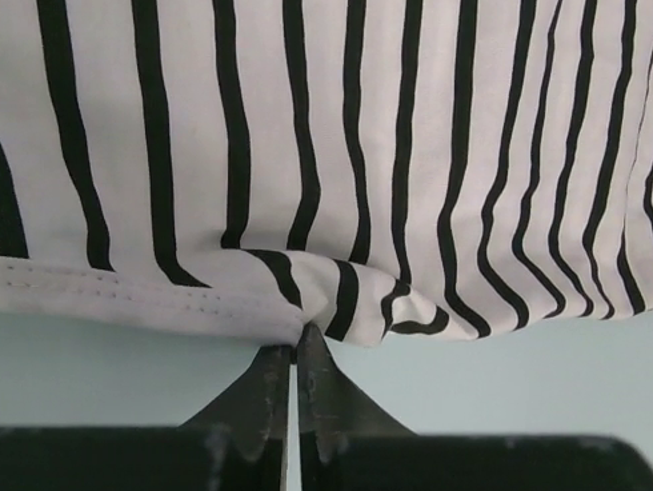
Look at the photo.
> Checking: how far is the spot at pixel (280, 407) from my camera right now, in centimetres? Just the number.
9.0
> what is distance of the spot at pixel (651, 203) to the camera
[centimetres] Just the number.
22.0
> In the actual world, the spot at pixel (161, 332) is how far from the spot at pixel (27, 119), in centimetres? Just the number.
6.2
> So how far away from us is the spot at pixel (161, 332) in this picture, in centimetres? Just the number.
14.1
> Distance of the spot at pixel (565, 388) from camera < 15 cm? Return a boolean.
false
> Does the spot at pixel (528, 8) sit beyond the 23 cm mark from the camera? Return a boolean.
false
